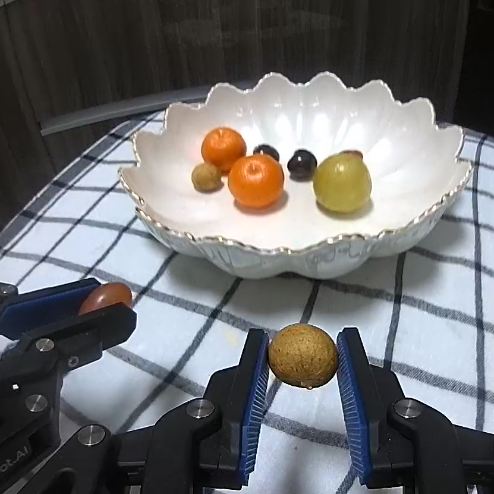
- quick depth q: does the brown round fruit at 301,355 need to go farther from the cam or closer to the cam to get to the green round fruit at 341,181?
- farther
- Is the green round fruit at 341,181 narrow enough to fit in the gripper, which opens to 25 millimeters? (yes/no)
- no
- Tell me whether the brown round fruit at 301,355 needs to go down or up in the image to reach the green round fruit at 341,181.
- up
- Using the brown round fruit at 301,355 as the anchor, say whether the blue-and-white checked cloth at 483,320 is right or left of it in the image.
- right
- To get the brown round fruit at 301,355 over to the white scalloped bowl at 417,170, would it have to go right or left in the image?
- right
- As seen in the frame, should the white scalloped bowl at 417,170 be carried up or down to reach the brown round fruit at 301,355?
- down
